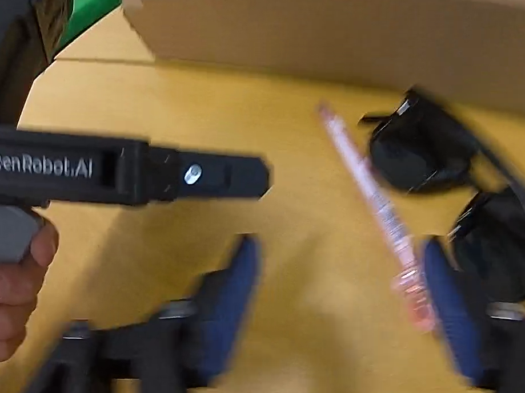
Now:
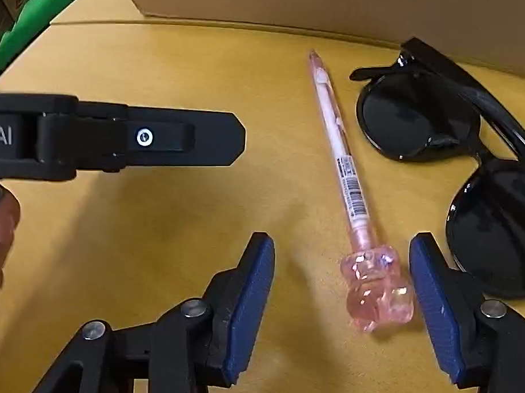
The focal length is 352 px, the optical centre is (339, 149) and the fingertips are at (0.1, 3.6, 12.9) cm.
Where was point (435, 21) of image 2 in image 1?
[431, 68]
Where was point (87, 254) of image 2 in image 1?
[117, 280]
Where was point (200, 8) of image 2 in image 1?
[212, 53]
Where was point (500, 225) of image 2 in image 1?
[494, 244]
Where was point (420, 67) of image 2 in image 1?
[421, 112]
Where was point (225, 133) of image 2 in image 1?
[256, 172]
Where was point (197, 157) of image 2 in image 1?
[233, 192]
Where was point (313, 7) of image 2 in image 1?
[320, 56]
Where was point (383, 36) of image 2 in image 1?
[384, 80]
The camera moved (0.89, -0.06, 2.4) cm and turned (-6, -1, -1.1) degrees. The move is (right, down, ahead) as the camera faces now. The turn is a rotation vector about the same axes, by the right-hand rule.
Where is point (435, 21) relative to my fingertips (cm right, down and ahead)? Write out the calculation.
Match in image 1: (431, 68)
Lens distortion: too large to triangulate
Estimated depth ≈ 17.3 cm
Right of the camera ≈ 5.0 cm
Down from the camera ≈ -6.8 cm
From the fingertips = (right, down, depth) - fingertips = (5.0, -6.8, 17.3) - (0.1, 3.6, 12.9) = (4.9, -10.4, 4.4) cm
Between the fingers? no
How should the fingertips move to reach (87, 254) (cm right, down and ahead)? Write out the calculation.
Match in image 1: (117, 280)
Lens distortion: too large to triangulate
Estimated depth ≈ 15.2 cm
Right of the camera ≈ -14.1 cm
Down from the camera ≈ 5.8 cm
From the fingertips = (right, down, depth) - fingertips = (-14.1, 5.8, 15.2) - (0.1, 3.6, 12.9) = (-14.2, 2.2, 2.3) cm
Between the fingers? no
